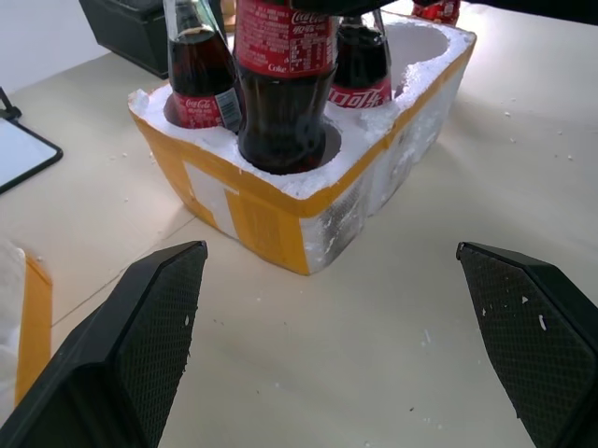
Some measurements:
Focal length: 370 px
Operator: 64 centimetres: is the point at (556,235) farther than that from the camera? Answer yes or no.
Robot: no
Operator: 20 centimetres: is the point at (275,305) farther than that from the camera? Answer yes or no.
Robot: yes
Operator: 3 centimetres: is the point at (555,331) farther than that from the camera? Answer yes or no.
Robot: yes
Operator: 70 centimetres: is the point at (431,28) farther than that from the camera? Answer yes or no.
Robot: no
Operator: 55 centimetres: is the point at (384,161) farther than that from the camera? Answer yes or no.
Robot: no
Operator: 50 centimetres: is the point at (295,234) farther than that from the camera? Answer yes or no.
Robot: no
